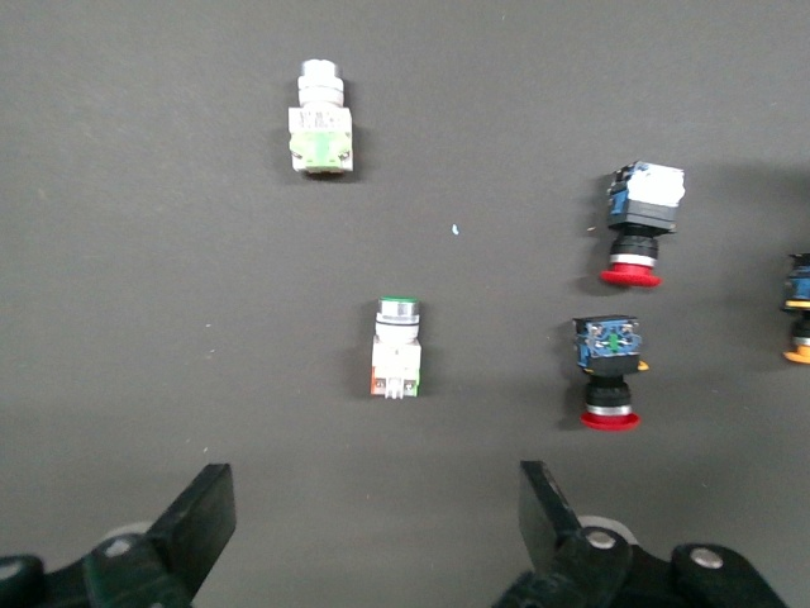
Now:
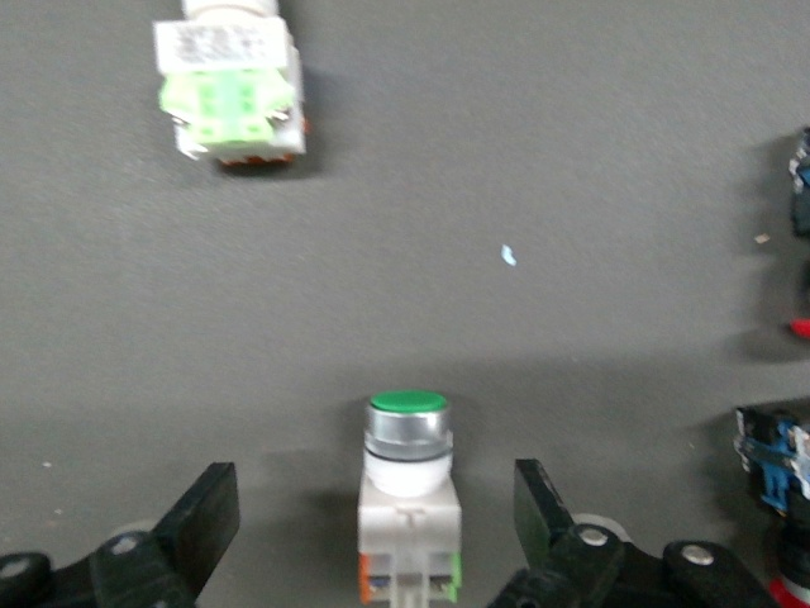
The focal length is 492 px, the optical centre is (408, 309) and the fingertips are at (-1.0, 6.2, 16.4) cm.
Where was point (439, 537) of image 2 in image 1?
[410, 361]
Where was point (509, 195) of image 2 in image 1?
[458, 197]
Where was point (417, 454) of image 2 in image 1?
[402, 321]
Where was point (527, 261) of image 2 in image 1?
[465, 233]
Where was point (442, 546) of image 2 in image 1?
[411, 365]
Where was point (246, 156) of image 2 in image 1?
[322, 170]
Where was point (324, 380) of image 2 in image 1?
[355, 290]
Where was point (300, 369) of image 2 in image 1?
[343, 283]
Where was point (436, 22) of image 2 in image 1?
[423, 103]
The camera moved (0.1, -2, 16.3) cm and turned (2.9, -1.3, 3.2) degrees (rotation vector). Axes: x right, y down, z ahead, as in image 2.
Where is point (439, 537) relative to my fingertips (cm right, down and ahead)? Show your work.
Same point in image 1: (410, 361)
Lens distortion: small
With the camera's turn undone = (410, 361) rotated by (-2.9, 1.3, -3.2) degrees = (425, 386)
Parallax in y = 386 - 537 = -151 px
Pixels from centre = 386 - 309 = 77 px
Depth = (focal length * move down - pixels from centre * move ahead) / parallax = (492 * (-2) - 77 * 16.3) / (-151) = (-984 - 1255.1) / (-151) = -2239.1 / (-151) = 14.8 cm
Right of the camera = (x - centre x) * depth / focal length = (439 - 408) * 14.8 / 492 = 0.9 cm
Down from the camera = (y - centre y) * depth / focal length = (537 - 309) * 14.8 / 492 = 6.9 cm
Offset = (right, down, depth) - fingertips = (0.9, 6.9, 14.8) - (-1.0, 6.2, 16.4) = (1.9, 0.7, -1.6) cm
If I closed now, would that point be between the fingertips? yes
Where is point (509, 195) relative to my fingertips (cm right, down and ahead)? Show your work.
Same point in image 1: (458, 197)
Lens distortion: small
With the camera's turn undone = (458, 197) rotated by (-2.9, 1.3, -3.2) degrees = (463, 220)
Parallax in x = 463 - 509 = -46 px
Pixels from centre = 463 - 408 = 55 px
Depth = (focal length * move right - pixels from centre * move ahead) / parallax = (492 * 0.1 - 55 * 16.3) / (-46) = (49.2 - 896.5) / (-46) = -847.3 / (-46) = 18.4 cm
Right of the camera = (x - centre x) * depth / focal length = (509 - 408) * 18.4 / 492 = 3.8 cm
Down from the camera = (y - centre y) * depth / focal length = (195 - 309) * 18.4 / 492 = -4.3 cm
Offset = (right, down, depth) - fingertips = (3.8, -4.3, 18.4) - (-1.0, 6.2, 16.4) = (4.8, -10.5, 2.0) cm
If I closed now, would that point be between the fingertips? no
